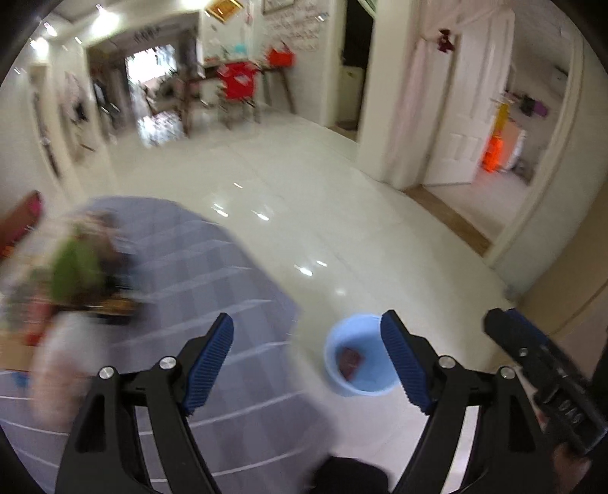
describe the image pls A fisheye view past two gripper fingers shows a cluttered table with a checked cloth on the left, a round blue container below, and a shiny pale tiled floor leading to open doorways and a furnished area at the back.
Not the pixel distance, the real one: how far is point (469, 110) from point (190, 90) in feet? Approximately 9.4ft
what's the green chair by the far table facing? that chair is red, not green
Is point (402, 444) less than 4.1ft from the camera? Yes
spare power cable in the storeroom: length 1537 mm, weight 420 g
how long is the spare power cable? 1537 mm
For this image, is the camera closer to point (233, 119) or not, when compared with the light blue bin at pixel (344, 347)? No
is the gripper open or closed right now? It's open, with a wide gap between the fingers.
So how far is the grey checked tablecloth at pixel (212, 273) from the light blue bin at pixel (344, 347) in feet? Approximately 2.2ft
